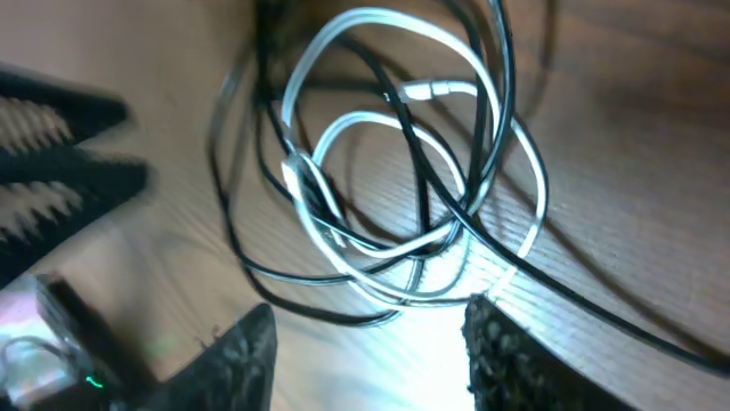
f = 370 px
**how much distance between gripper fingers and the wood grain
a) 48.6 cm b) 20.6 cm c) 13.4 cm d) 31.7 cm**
c) 13.4 cm

